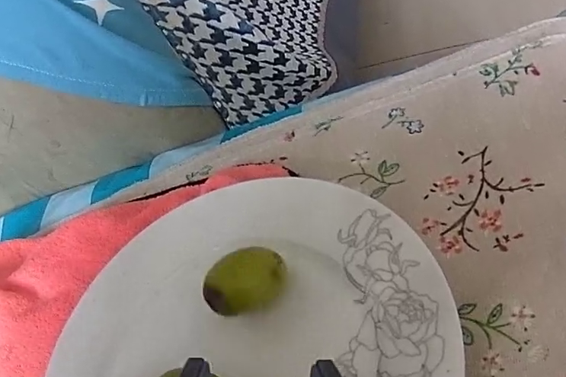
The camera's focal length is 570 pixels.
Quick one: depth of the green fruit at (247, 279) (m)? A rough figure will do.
0.24 m.
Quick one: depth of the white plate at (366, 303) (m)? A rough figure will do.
0.23 m.
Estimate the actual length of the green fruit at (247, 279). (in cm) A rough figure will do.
4 cm.
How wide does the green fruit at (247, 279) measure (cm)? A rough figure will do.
3 cm.
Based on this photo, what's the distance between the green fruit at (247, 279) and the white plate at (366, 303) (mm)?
52 mm.
